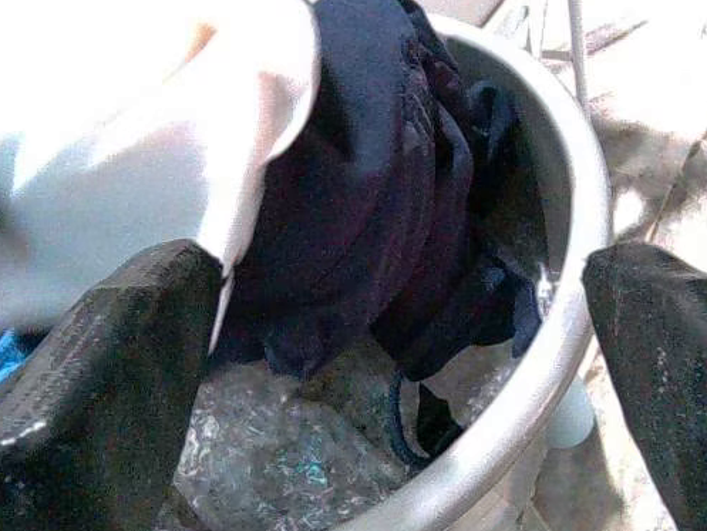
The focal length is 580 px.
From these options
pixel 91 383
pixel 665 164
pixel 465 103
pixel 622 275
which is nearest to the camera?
pixel 91 383

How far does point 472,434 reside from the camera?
15.5cm

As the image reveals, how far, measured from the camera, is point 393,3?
231 millimetres

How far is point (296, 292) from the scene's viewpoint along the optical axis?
18.5 centimetres

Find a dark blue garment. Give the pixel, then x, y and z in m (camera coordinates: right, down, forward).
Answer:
(390, 187), at (0.012, -0.026, 0.185)

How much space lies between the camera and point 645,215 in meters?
0.833

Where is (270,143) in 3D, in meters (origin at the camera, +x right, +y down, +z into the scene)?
(-0.020, -0.030, 0.138)

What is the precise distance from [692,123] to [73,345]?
40.87 inches

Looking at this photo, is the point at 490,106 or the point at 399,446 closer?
the point at 399,446

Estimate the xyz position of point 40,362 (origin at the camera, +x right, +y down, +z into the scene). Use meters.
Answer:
(-0.035, 0.011, 0.067)

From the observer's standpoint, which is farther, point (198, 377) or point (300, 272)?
point (300, 272)

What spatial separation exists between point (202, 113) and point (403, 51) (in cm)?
10.4

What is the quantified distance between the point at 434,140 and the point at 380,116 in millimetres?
37

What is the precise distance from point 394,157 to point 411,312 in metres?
0.069

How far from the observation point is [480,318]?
0.764 ft

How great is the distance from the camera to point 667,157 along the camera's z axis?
87.2 centimetres

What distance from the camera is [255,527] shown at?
203 mm

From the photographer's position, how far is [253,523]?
0.202 m
